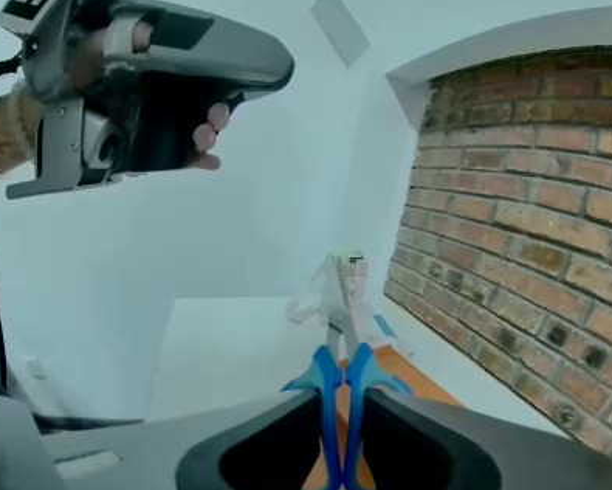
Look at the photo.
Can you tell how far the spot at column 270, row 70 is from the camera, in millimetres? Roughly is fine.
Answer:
122 millimetres from the camera.
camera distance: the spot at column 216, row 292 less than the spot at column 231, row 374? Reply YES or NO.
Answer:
NO
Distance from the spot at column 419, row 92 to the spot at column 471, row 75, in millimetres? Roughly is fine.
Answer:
That's roughly 170 millimetres.
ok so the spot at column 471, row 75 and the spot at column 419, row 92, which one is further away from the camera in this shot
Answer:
My answer is the spot at column 419, row 92.
